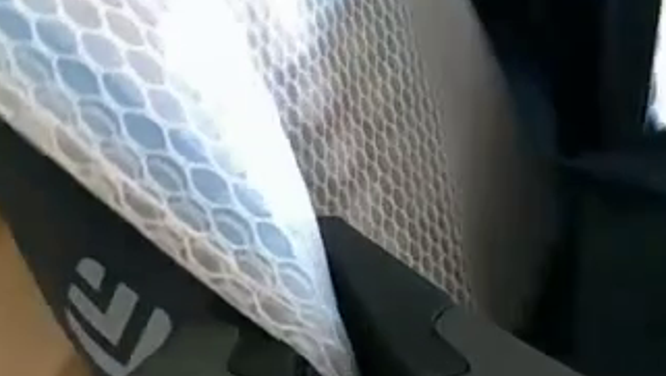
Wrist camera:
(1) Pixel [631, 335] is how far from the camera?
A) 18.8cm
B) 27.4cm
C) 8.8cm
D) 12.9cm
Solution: D
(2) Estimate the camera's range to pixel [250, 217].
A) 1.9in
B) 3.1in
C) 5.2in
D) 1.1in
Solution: B
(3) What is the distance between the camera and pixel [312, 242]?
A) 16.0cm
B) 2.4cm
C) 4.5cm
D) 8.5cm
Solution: D
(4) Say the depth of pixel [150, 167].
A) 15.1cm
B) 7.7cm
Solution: B
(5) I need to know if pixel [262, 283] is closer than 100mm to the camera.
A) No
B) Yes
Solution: B
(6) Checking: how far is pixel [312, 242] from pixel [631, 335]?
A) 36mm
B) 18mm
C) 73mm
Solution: C
